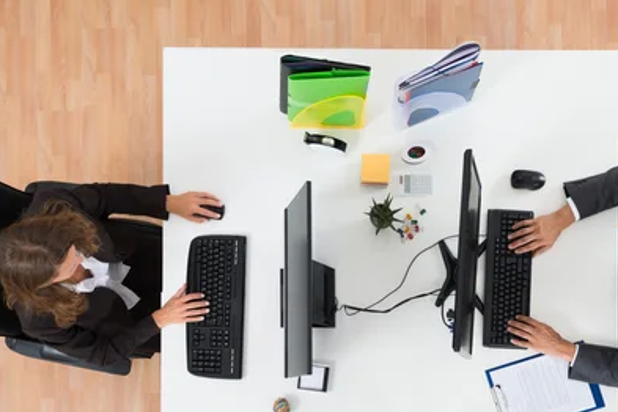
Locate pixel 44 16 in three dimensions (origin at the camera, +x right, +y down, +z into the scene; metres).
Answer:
(-1.26, -0.90, 3.13)

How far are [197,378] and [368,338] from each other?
0.58 meters

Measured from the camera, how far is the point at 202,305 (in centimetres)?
200

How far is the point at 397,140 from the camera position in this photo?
2058mm

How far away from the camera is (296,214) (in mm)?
1703

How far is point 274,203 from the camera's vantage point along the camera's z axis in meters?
2.06

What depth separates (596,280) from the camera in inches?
75.6

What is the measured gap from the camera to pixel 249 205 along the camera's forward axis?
2073mm

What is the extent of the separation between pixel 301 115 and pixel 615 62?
108 centimetres

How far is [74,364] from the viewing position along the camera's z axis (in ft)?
7.24

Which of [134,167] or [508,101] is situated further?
[134,167]

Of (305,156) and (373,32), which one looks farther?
(373,32)

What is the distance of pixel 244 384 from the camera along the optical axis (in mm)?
1994

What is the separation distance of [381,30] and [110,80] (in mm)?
1317

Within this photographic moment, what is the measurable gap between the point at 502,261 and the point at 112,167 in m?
1.93

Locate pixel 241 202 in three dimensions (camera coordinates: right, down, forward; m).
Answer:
(-0.22, -0.01, 2.08)

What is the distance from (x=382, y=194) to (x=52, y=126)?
182cm

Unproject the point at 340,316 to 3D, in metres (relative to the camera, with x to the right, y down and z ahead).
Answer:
(0.10, 0.37, 1.99)

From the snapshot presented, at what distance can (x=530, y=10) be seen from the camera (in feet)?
9.47

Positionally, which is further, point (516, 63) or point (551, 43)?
point (551, 43)

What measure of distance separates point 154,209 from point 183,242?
141mm
